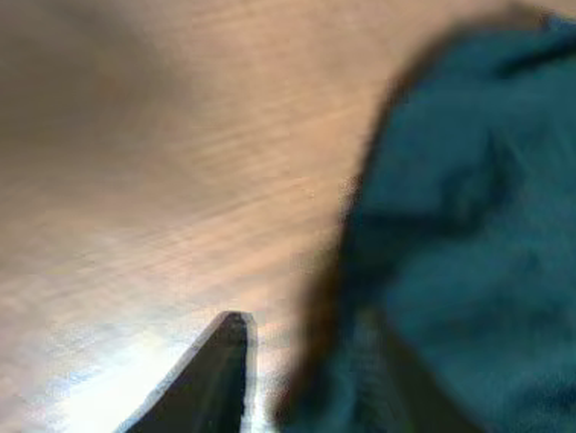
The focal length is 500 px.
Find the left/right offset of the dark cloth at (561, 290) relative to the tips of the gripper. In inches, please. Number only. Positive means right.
6
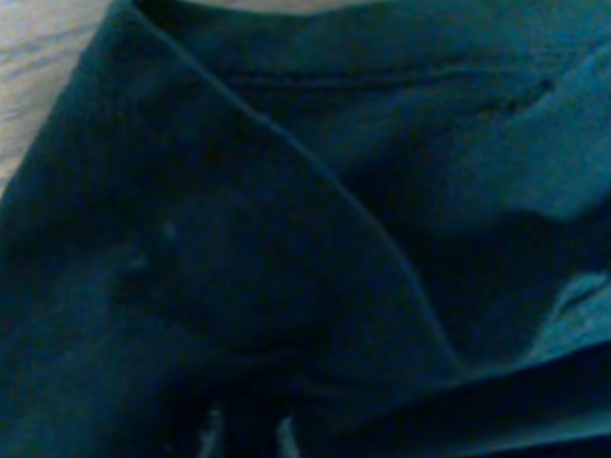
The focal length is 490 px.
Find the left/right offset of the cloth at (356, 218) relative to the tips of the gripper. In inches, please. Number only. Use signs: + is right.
1
